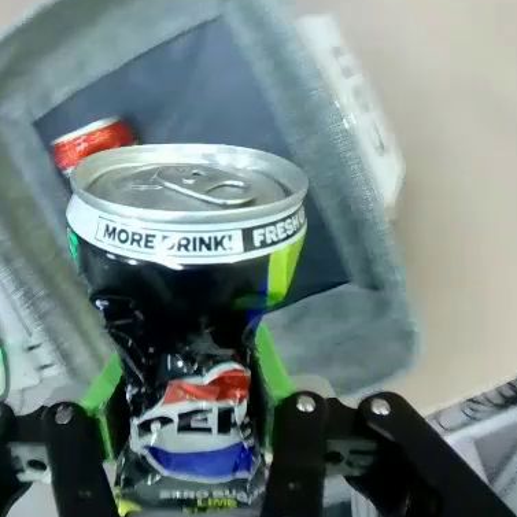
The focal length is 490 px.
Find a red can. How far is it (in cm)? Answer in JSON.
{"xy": [109, 132], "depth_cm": 30.6}
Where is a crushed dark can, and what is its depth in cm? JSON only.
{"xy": [188, 233], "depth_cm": 10.5}
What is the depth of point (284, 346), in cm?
34.5
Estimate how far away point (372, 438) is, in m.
0.090
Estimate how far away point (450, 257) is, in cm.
32.0
